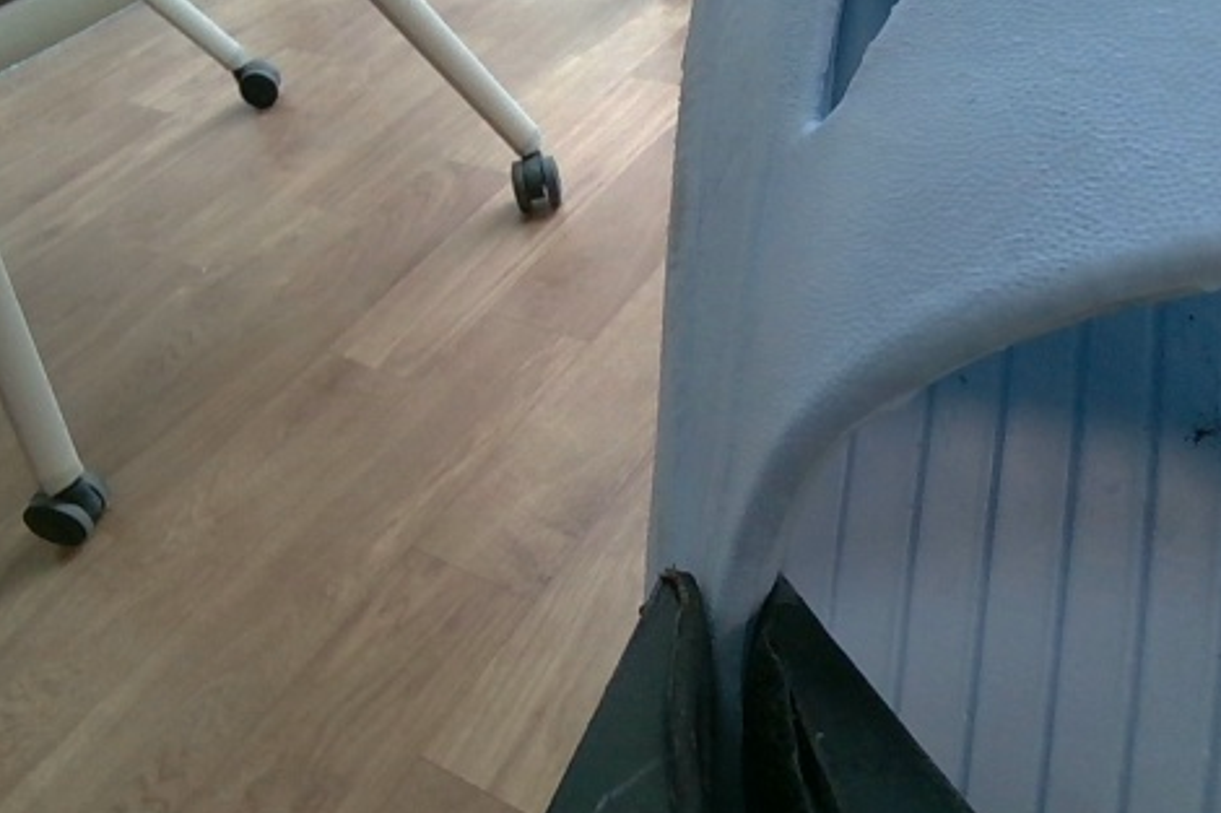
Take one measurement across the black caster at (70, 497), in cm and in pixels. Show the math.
Actual size ≈ 6.2 cm
Edge pixels: (46, 541), (85, 473)
Apparent size = sqrt((85 - 46)^2 + (541 - 473)^2) = 78 px
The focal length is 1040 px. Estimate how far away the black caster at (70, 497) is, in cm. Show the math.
Distance = focal length * actual size / apparent size = 1040 * 6.2 / 78 = 82.7 cm
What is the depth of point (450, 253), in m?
1.04
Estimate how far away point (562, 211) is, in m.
1.06
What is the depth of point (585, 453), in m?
0.80
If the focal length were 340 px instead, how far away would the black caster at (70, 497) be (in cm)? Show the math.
Distance = focal length * actual size / apparent size = 340 * 6.2 / 78 = 27.0 cm
